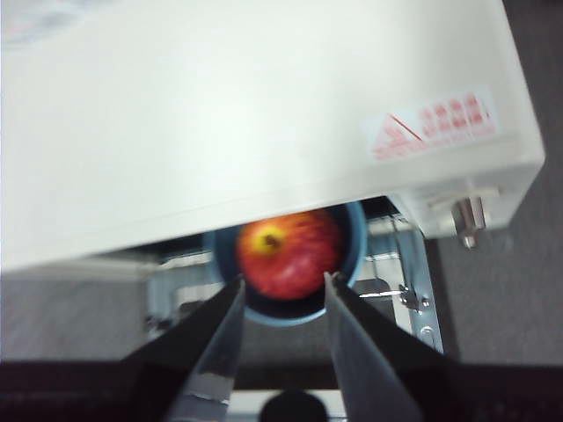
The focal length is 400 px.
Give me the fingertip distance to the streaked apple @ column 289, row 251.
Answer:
approximately 12.7 cm
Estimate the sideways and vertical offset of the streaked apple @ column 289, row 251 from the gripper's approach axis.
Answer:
right by 0.1 cm and down by 4.8 cm
